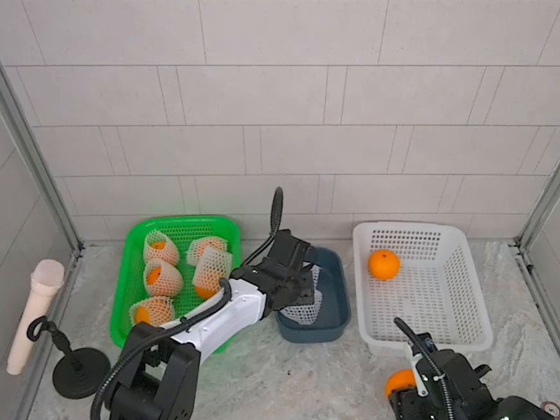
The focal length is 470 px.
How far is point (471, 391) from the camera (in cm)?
61.0
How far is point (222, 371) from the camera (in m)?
0.989
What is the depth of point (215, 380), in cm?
97.6
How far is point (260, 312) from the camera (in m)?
0.705
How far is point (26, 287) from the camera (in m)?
0.775
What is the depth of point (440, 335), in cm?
104.2
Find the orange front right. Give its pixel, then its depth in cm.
(384, 264), 112.2 cm
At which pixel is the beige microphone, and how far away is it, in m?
(47, 275), 0.763 m
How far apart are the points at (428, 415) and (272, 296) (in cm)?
29.1
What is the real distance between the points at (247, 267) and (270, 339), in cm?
32.8
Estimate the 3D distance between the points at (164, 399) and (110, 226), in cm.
79.9
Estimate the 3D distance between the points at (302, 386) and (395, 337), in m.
0.238
